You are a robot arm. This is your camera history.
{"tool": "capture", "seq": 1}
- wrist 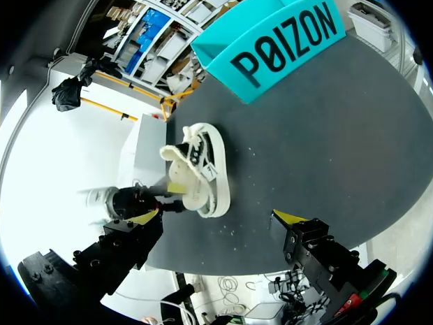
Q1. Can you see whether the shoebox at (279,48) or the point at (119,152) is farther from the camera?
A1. point at (119,152)

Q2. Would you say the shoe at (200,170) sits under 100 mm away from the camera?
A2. No.

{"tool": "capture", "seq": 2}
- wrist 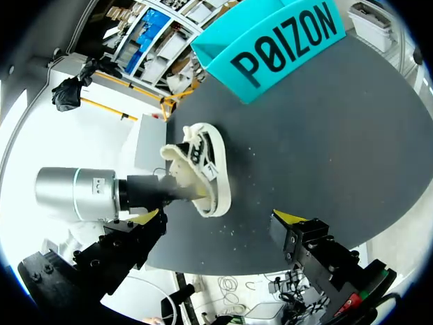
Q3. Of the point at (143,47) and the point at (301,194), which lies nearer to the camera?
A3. point at (301,194)

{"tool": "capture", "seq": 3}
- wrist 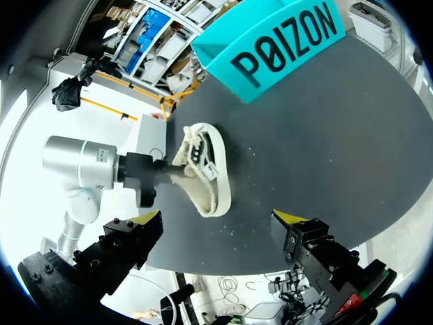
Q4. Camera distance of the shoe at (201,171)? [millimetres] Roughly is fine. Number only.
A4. 325

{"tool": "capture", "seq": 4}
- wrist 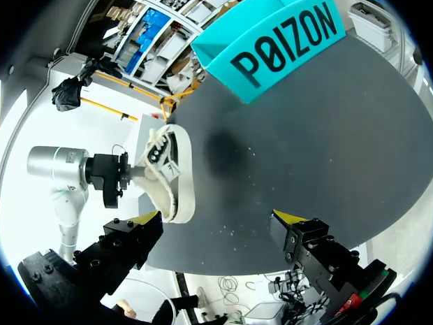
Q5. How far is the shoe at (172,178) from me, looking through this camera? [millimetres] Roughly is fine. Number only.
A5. 275

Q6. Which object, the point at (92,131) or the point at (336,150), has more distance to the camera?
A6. point at (92,131)

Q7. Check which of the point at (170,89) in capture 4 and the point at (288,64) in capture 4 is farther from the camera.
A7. point at (170,89) in capture 4

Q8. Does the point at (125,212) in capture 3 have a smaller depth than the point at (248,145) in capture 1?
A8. No.

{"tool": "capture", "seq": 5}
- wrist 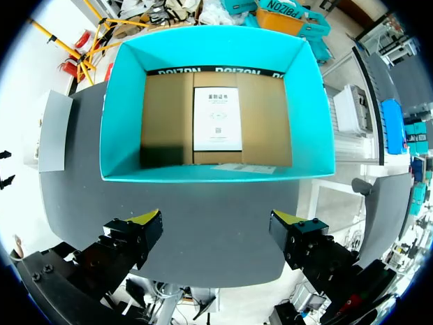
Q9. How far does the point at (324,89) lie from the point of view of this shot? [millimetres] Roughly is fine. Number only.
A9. 192

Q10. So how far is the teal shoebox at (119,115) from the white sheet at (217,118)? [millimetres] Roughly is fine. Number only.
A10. 223

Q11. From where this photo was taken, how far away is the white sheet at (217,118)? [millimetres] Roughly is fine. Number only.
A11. 344

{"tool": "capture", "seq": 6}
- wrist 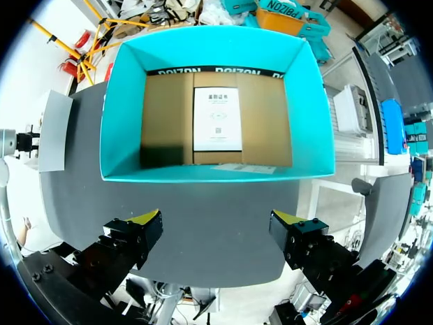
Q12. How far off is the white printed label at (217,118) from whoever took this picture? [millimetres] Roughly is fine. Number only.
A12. 344

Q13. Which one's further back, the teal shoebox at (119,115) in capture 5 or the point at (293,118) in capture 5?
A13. point at (293,118) in capture 5

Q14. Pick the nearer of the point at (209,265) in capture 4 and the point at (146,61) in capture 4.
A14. point at (209,265) in capture 4

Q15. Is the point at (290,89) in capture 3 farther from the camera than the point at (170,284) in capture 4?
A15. No.

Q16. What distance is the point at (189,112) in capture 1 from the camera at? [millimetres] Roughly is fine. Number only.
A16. 566

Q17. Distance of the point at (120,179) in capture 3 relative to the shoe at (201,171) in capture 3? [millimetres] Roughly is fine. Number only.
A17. 180

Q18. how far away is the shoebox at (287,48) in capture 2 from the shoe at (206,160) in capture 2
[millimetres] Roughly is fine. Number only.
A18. 320

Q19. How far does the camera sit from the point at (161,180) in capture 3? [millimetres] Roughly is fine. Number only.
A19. 321

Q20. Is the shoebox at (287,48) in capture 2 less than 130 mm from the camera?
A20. No.

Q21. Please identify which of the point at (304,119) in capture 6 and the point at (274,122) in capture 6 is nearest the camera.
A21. point at (304,119) in capture 6

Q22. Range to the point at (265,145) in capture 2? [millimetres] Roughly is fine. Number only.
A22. 300

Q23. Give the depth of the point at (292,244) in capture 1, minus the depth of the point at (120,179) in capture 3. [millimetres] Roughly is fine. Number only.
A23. -188

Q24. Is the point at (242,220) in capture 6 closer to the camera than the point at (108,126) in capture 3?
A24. Yes.

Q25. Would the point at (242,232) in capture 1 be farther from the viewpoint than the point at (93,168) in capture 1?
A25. No.

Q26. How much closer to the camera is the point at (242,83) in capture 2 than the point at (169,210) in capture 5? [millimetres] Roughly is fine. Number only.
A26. 53

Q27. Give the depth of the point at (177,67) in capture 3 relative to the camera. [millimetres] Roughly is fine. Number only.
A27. 2041

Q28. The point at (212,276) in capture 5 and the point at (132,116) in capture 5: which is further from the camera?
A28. point at (212,276) in capture 5

